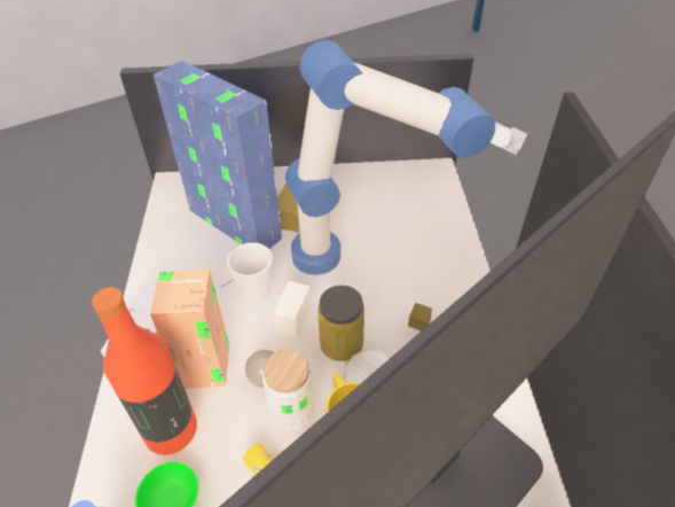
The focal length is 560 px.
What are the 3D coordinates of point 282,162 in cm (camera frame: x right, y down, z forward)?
(-12.0, -19.8, 120.8)

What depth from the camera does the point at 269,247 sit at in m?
1.047

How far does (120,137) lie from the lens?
243.4cm

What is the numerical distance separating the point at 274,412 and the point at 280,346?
144 mm

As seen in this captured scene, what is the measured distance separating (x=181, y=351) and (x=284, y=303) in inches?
7.13

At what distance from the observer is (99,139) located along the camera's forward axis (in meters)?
2.424

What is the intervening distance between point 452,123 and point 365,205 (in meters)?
0.412

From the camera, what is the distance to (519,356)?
2.103 ft

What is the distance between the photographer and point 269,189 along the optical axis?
0.960m

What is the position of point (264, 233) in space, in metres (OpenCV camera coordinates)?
(-0.133, -0.037, 1.010)

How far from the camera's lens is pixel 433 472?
2.138 feet

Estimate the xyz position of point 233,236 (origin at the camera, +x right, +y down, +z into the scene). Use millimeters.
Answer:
(-198, -32, 1060)

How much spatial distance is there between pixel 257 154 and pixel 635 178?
1.787 ft

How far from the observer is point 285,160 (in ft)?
3.949

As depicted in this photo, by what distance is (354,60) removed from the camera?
105.4cm

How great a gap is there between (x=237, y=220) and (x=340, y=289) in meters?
0.275

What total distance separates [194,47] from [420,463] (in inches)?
101.18

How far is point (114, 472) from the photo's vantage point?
2.544 ft
